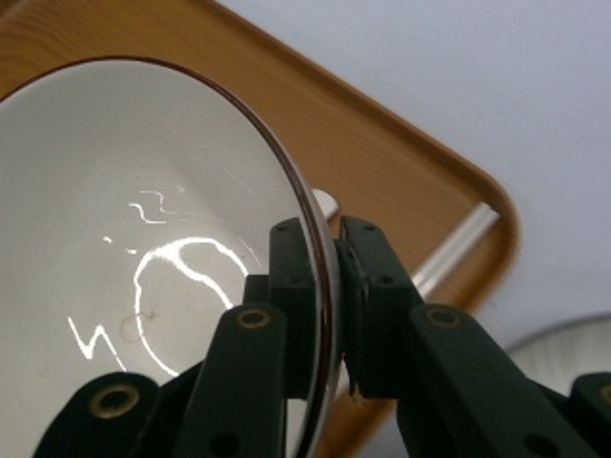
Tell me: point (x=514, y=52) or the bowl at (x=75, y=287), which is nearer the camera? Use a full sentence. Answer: Out of point (x=514, y=52) and the bowl at (x=75, y=287), closest to the camera is the bowl at (x=75, y=287).
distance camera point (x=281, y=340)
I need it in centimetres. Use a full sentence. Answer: Point (x=281, y=340) sits 6.5 centimetres from the camera.
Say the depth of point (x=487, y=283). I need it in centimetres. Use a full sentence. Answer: The distance from the camera to point (x=487, y=283) is 17.8 centimetres.
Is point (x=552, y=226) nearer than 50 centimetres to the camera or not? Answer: Yes
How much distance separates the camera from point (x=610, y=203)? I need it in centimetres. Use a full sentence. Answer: Point (x=610, y=203) sits 18.9 centimetres from the camera.
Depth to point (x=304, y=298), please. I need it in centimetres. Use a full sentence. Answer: Along the camera's viewing axis, point (x=304, y=298) is 7.6 centimetres out.
